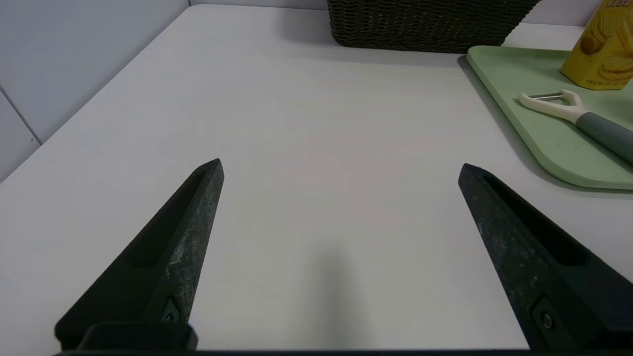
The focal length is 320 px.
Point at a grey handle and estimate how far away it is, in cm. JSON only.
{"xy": [605, 131], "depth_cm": 29.0}
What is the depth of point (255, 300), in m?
0.179
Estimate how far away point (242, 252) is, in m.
0.201
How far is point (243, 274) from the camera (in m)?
0.190
